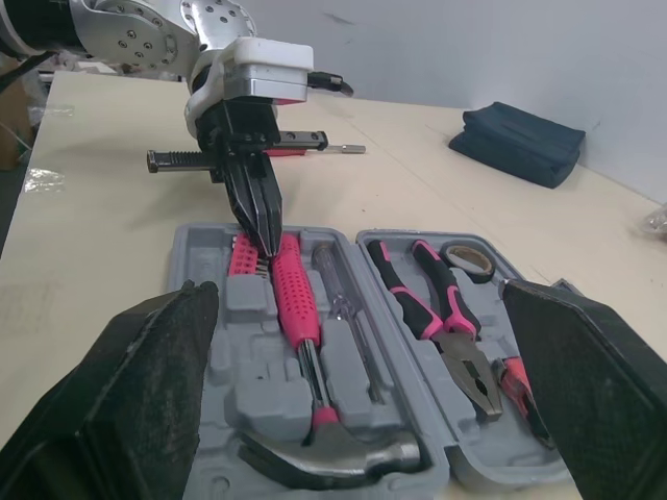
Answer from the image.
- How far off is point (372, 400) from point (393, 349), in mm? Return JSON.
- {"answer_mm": 34}
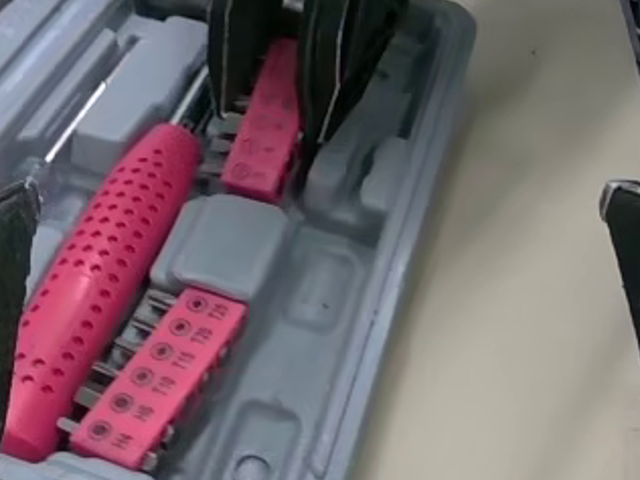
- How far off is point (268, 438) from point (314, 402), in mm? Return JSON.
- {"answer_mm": 14}
